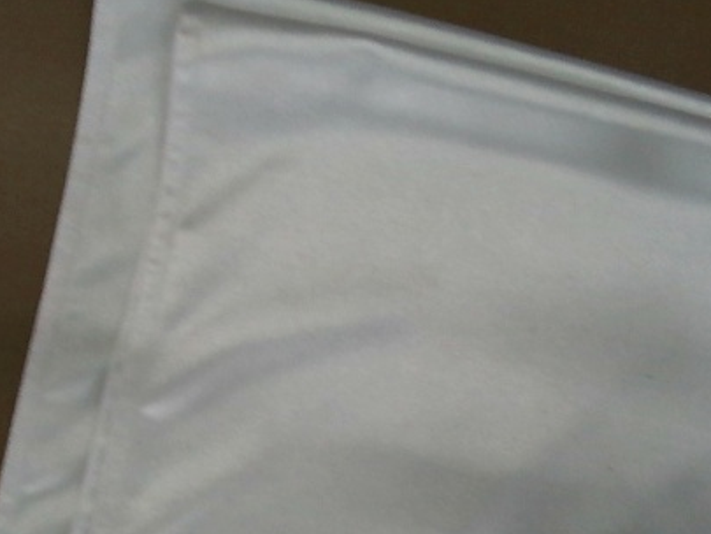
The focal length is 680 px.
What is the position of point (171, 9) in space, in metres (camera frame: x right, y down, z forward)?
(-0.083, -0.115, 0.313)

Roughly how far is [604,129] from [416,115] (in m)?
0.084

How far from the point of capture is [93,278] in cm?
31.7

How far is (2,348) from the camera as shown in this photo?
1.043ft

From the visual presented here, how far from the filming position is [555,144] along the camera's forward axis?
0.319m

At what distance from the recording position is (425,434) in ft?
1.060

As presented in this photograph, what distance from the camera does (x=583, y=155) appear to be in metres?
0.319

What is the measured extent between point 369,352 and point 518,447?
0.279ft

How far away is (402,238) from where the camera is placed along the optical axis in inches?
12.57

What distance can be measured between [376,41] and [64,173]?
6.14 inches

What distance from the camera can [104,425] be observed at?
0.319 m

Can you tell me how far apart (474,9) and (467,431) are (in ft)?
0.629

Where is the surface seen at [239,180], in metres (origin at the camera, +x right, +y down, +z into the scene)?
(-0.054, -0.040, 0.317)

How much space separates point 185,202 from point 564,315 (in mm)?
184

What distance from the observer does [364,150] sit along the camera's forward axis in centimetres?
31.7

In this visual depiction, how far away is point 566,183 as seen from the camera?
0.320 m

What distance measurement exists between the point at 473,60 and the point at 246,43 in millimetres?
101

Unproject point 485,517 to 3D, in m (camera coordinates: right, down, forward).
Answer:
(0.063, 0.122, 0.325)
